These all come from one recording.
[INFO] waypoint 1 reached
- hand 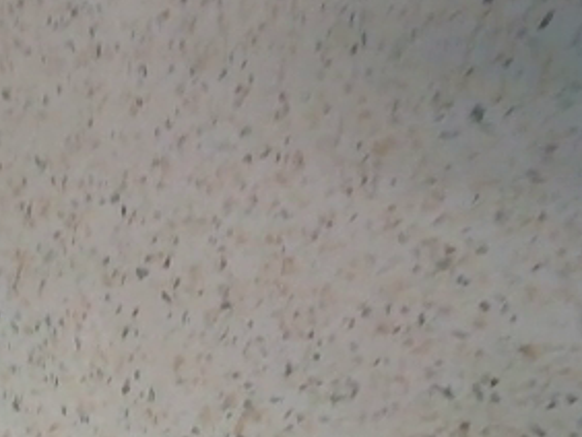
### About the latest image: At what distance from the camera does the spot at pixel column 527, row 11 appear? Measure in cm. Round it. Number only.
20

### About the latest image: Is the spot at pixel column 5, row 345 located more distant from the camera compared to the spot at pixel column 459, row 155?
Yes.

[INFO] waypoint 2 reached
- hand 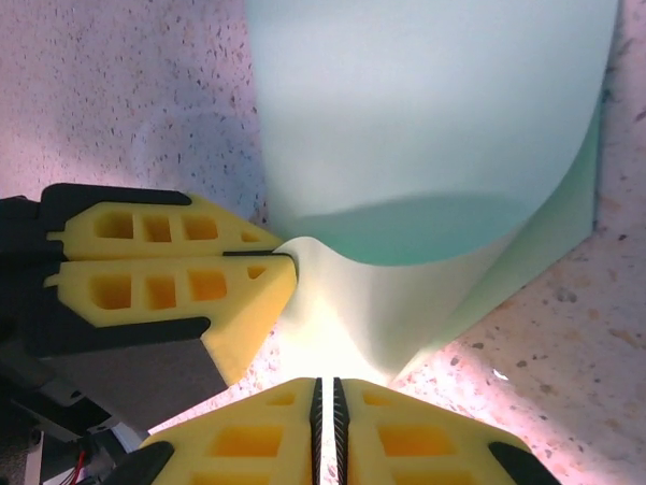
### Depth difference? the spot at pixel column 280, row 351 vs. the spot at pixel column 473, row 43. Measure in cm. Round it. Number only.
7

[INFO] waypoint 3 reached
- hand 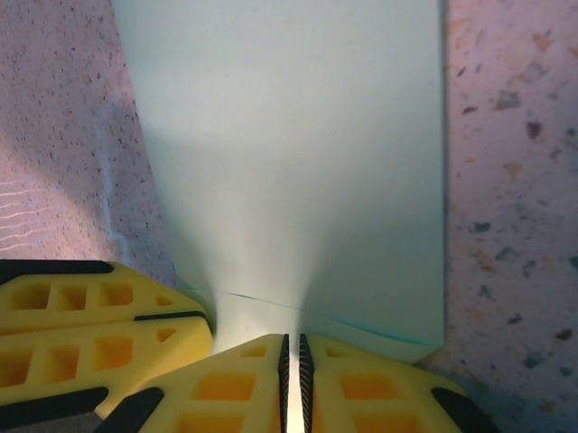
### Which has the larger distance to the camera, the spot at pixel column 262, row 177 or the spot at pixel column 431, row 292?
spot at pixel column 262, row 177

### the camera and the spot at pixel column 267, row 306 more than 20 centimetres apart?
No.

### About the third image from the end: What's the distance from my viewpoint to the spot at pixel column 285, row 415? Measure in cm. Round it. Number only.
22

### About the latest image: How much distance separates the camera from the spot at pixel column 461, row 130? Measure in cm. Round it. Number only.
6

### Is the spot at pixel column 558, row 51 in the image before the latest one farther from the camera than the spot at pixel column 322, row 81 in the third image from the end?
No.

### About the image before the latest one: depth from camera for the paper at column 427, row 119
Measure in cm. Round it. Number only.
10

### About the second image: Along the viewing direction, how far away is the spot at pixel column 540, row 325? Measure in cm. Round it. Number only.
9

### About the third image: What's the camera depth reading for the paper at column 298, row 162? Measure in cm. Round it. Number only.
8

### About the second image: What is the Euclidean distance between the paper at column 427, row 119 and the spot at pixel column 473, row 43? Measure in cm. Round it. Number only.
2

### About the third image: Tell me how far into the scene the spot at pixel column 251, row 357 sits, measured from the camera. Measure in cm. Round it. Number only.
8

